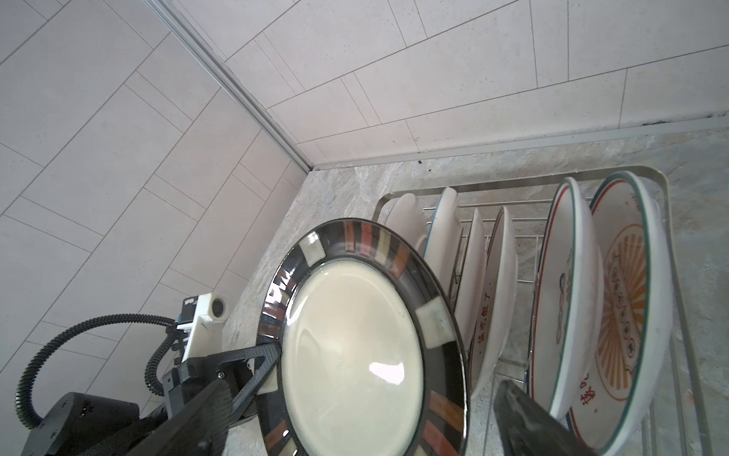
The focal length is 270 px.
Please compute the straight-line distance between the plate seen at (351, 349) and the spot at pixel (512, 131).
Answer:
It's about 0.474 m.
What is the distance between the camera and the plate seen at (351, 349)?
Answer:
Maybe 0.216 m.
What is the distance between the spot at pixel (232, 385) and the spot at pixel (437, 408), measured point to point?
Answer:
I get 0.222 m.
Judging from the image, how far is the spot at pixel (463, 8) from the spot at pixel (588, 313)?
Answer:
Roughly 0.397 m in a straight line.
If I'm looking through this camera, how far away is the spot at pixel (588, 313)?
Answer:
Its depth is about 0.165 m.
